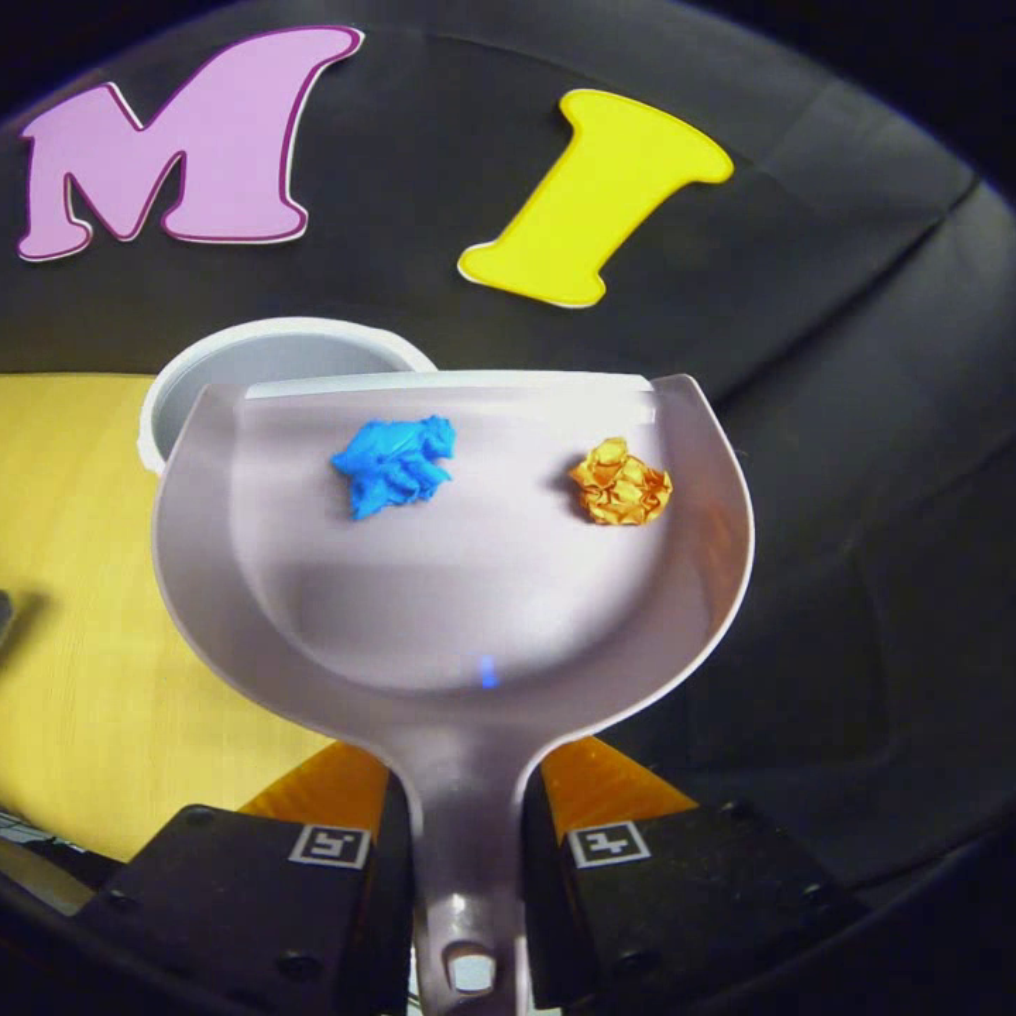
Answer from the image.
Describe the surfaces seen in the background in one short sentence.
There is a dark, black covering across most of the background and a yellowish wood-like surface on the left.
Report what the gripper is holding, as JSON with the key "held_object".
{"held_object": "dustpan"}
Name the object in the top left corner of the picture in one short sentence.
It is a pink cutout of the letter M.
Find the true width of the blue paper ball at pixel x=392, y=463. No need to be exact.
5 centimeters.
What's the camera's distance to the blue paper ball at pixel x=392, y=463? No need to be exact.
18 centimeters.
